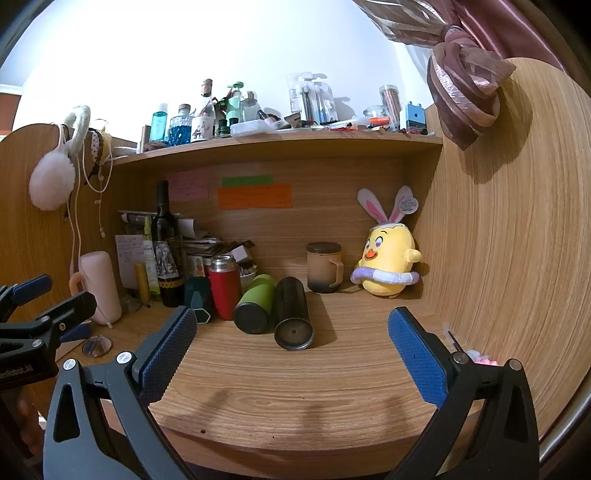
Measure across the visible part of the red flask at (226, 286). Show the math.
Physical size: about 6.0 cm
Edges: (211, 289), (241, 285)
Size in pixels = sqrt((241 - 211)^2 + (289 - 285)^2) = 30 px
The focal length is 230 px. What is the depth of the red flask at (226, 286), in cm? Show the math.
Depth = focal length * physical size / size in pixels = 230 * 6.0 / 30 = 46.0 cm
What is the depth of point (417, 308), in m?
0.443
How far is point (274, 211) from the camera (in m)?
0.618
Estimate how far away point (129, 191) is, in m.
0.523
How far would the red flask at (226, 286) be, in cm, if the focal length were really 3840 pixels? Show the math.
Depth = focal length * physical size / size in pixels = 3840 * 6.0 / 30 = 768.0 cm
